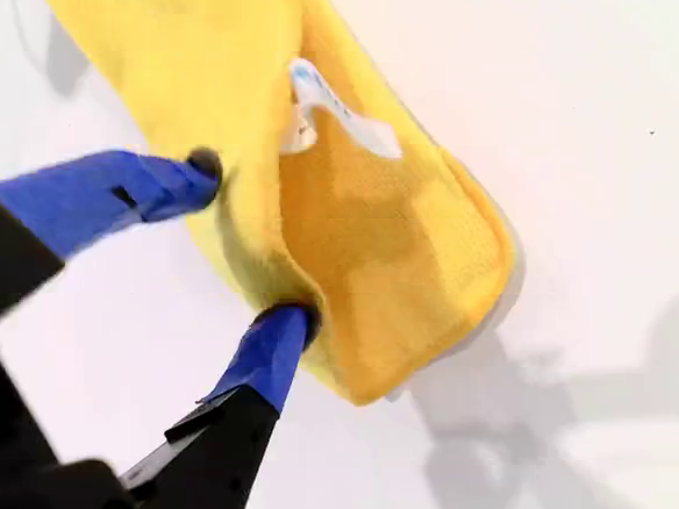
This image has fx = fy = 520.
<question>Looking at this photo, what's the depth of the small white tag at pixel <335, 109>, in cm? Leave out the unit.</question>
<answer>18.8</answer>
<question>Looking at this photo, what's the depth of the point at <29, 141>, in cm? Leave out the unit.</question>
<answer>31.8</answer>
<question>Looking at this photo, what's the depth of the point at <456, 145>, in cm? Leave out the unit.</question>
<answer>19.5</answer>
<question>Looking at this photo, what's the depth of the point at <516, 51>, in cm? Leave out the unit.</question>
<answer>18.3</answer>
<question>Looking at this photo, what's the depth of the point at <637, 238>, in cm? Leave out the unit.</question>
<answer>17.7</answer>
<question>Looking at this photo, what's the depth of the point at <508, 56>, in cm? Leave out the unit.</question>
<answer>18.4</answer>
